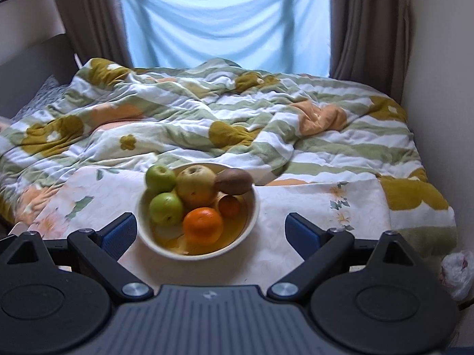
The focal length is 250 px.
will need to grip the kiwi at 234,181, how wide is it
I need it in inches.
1.6 inches
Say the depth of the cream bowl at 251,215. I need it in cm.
35.5 centimeters
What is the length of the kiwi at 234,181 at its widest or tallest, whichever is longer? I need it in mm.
58 millimeters
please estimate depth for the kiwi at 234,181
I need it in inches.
14.3 inches
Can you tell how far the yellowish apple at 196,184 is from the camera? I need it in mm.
373 millimeters
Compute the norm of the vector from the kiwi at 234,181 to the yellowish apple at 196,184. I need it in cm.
5.6 centimeters
